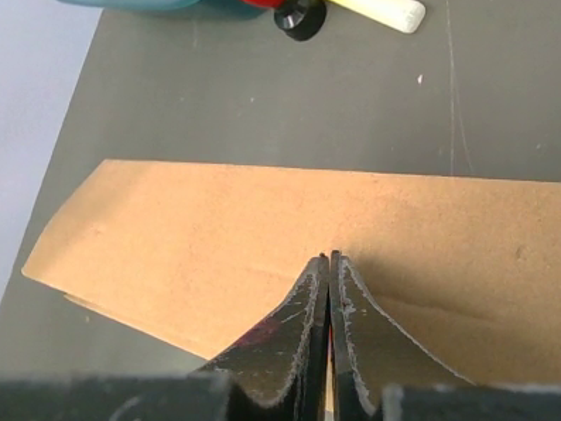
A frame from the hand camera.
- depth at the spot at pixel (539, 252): 0.119 meters
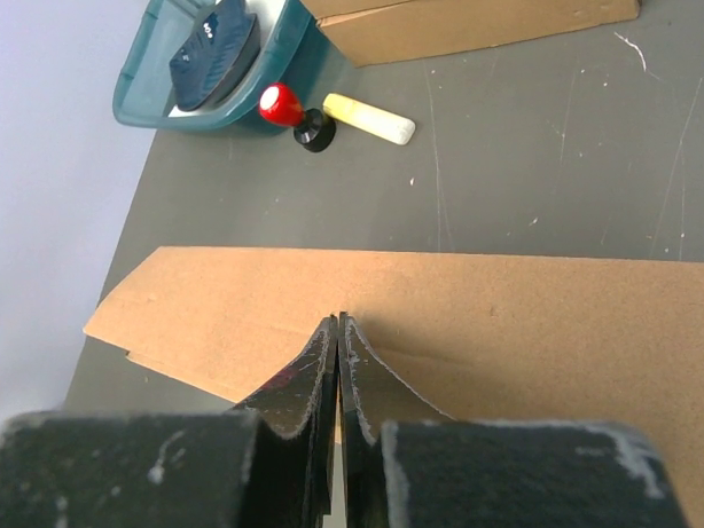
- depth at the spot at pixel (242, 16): 0.520 meters
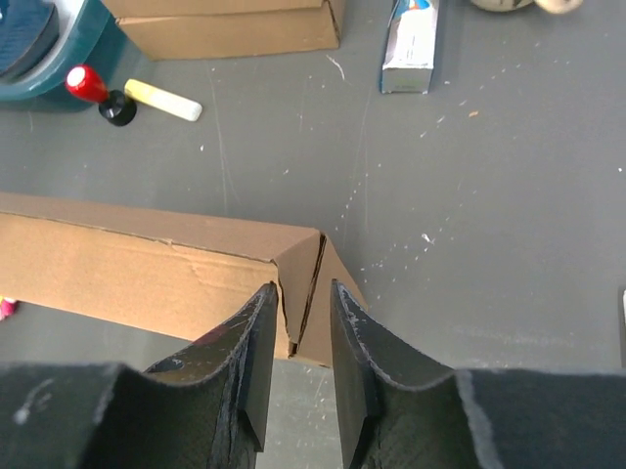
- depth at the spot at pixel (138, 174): 0.462 meters
